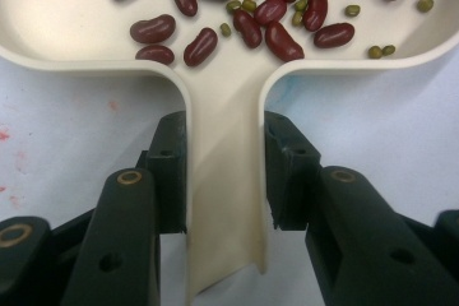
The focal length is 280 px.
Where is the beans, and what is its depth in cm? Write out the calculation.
Pixel: (203, 45)
Endpoints: (186, 64), (214, 33)
Span in pixels = √((214 − 186)² + (64 − 33)²) = 42 px
Actual span ≈ 1.4 cm
Depth = focal length × actual span ÷ span in pixels = 280 × 1.4 ÷ 42 = 9.3 cm
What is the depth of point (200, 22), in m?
0.10
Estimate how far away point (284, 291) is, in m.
0.11
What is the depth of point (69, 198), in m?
0.11
